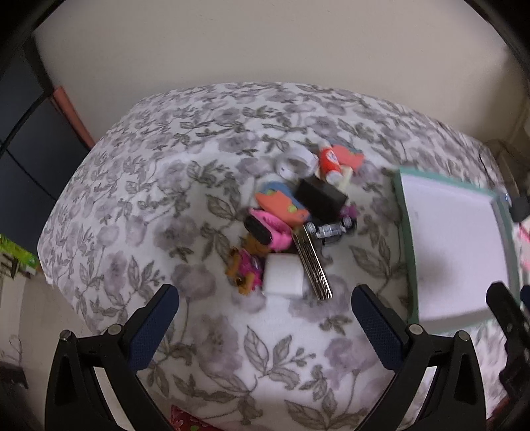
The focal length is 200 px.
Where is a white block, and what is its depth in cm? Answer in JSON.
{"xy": [283, 275], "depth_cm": 20.4}
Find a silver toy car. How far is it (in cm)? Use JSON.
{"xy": [331, 228], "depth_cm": 21.7}
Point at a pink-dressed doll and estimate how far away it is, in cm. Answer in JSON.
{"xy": [243, 265], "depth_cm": 21.6}
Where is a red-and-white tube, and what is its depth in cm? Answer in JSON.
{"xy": [329, 163], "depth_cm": 24.1}
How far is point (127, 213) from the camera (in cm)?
30.7
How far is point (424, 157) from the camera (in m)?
0.28
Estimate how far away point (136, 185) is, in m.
0.34
